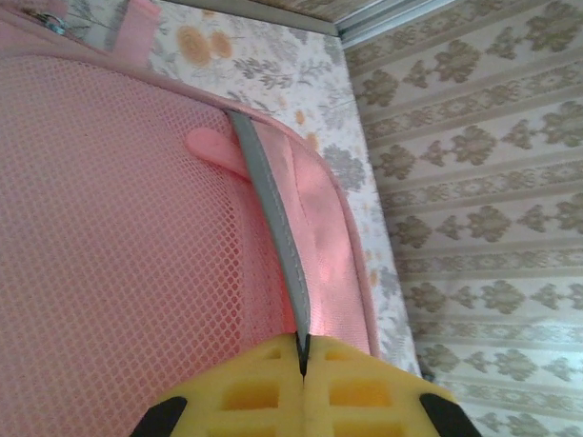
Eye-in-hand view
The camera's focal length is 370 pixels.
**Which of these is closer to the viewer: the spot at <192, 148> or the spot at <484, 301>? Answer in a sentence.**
When the spot at <192, 148> and the spot at <484, 301> are compared by distance to the camera, the closer is the spot at <192, 148>.

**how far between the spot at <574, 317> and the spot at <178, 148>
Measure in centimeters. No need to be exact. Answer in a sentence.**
Measured in 3D, the distance from the spot at <574, 317> to the spot at <178, 148> is 73 cm.

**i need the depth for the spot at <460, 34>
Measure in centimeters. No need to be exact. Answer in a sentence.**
The camera's distance to the spot at <460, 34> comes out to 59 cm.

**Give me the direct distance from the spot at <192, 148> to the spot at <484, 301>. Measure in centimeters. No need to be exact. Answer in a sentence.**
The segment joining the spot at <192, 148> and the spot at <484, 301> has a length of 71 cm.

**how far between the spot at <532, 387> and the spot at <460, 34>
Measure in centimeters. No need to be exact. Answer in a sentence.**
The distance from the spot at <532, 387> to the spot at <460, 34> is 65 cm.

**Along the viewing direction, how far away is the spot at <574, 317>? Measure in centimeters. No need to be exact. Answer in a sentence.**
From where the picture was taken, the spot at <574, 317> is about 62 cm away.

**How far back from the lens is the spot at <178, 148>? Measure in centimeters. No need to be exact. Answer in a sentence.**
The distance between the lens and the spot at <178, 148> is 14 cm.

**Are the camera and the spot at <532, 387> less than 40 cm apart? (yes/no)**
No.

